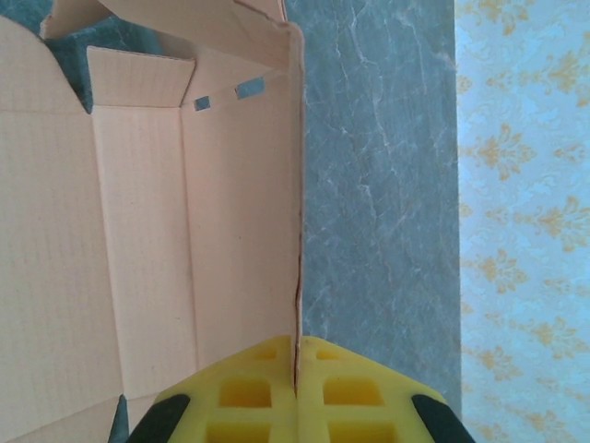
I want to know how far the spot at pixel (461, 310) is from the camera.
48.2 cm

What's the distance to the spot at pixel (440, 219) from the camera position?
38.0 cm

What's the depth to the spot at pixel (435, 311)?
40.9 cm

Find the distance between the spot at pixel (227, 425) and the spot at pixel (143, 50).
16.7 cm

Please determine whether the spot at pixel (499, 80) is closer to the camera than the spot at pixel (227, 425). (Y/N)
N

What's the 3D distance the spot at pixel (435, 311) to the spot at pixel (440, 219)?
10.9 cm

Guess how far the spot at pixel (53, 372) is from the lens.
16.0 cm

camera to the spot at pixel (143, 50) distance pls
16.6 cm

